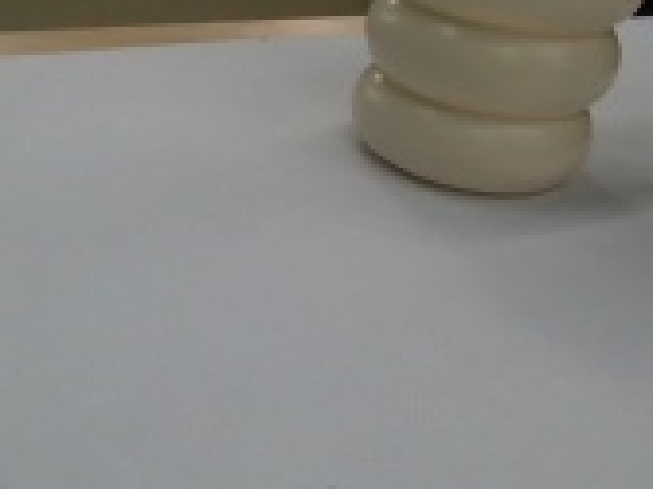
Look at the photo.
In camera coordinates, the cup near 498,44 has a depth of 32.8 cm.
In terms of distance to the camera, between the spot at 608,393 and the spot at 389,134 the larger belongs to the spot at 389,134.
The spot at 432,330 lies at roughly 26.6 cm from the camera.
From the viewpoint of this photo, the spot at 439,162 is 34.8 cm away.
